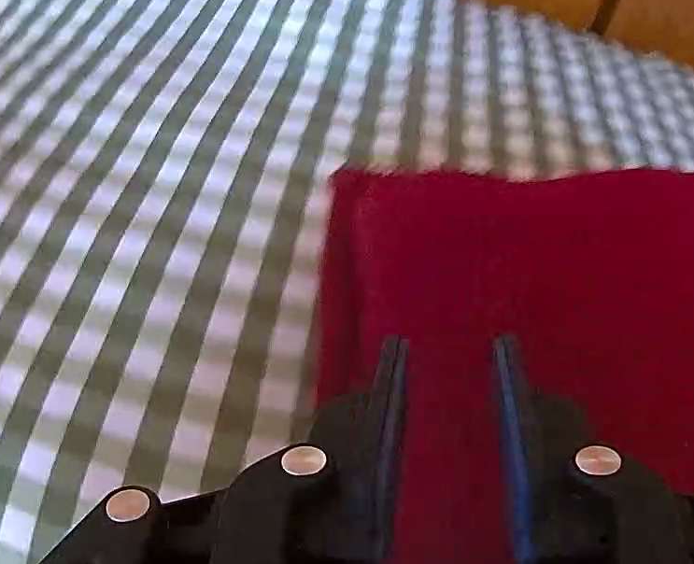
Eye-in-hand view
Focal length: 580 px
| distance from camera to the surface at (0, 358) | 213 millimeters. |
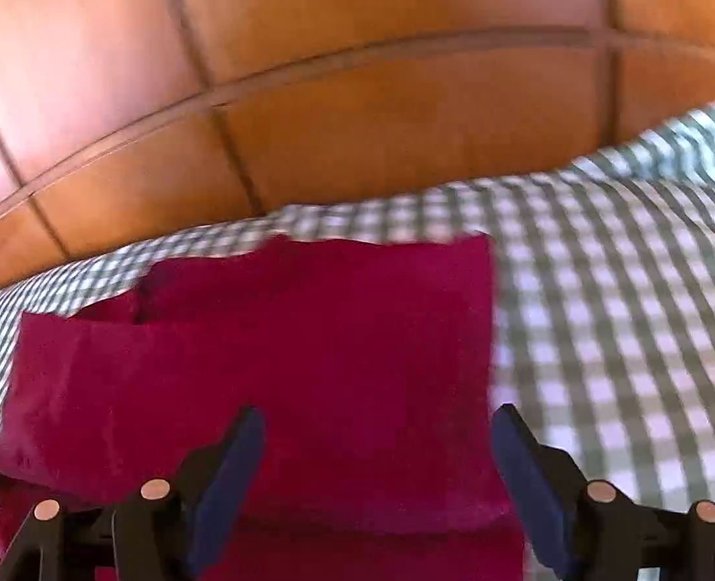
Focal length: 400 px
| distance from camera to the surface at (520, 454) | 87 millimeters. |
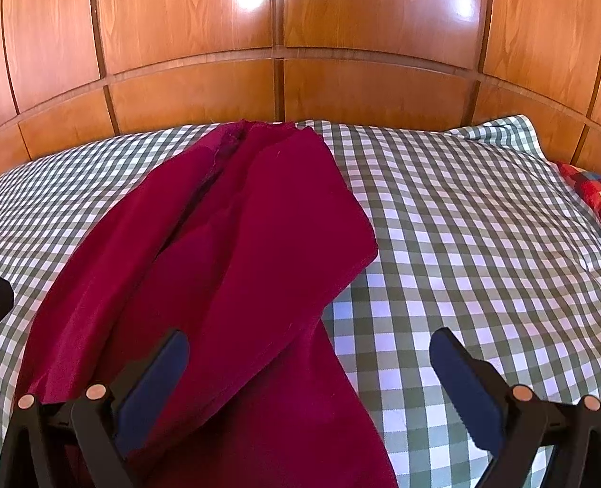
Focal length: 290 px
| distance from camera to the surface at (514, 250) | 277 millimeters. |
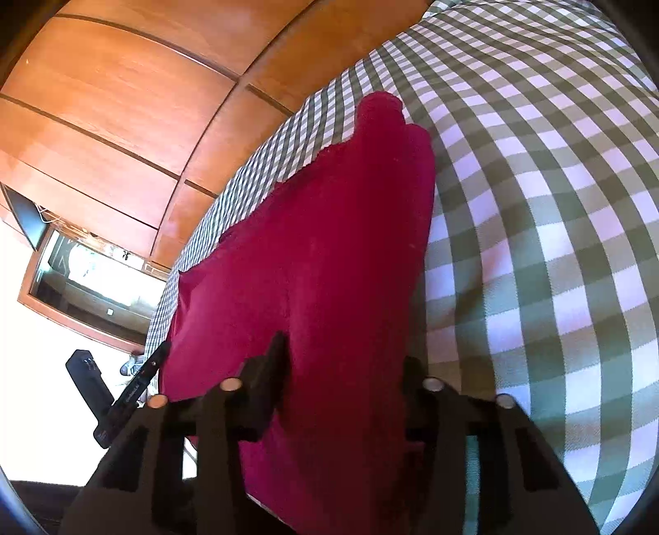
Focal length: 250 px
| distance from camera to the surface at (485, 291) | 100 millimeters. |
